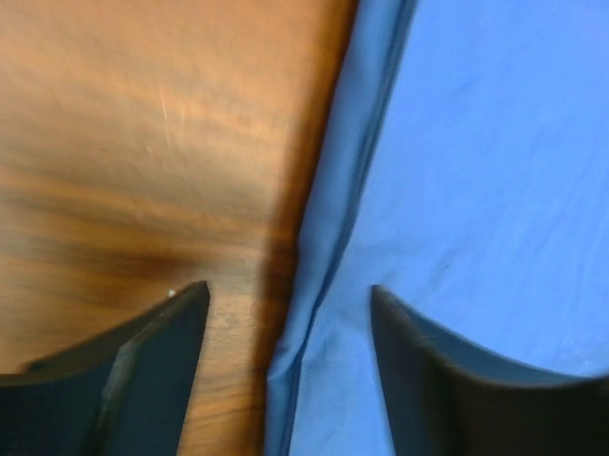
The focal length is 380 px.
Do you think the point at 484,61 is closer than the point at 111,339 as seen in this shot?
No

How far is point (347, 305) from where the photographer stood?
0.582 feet

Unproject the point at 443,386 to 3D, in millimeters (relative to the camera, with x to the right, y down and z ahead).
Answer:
(26, 29, 69)

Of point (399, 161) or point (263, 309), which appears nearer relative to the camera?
point (399, 161)

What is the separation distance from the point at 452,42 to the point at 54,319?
19.4 cm

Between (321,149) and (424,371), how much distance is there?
0.411 feet

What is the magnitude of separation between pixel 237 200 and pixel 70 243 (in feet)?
0.216

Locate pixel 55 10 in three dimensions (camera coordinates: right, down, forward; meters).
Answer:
(-0.081, -0.071, 0.122)

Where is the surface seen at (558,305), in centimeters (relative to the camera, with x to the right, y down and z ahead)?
(17.9, 5.5, 26.2)

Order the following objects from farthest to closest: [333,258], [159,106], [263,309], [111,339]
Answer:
[263,309], [333,258], [159,106], [111,339]

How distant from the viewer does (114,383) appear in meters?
0.074

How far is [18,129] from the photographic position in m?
0.124

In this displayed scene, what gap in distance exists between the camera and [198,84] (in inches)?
5.86

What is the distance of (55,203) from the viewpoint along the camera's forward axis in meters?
0.133

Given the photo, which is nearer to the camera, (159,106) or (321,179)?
(159,106)

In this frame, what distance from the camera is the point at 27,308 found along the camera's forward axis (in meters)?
0.136

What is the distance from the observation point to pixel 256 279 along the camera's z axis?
181mm

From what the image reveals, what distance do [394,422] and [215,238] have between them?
0.102 metres

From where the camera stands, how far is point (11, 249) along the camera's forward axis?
13.0 cm

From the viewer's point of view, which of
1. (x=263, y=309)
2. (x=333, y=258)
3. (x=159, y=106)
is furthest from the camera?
(x=263, y=309)

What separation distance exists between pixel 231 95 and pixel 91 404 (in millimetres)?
124

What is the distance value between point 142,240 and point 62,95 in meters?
0.058

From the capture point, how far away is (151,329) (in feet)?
0.310
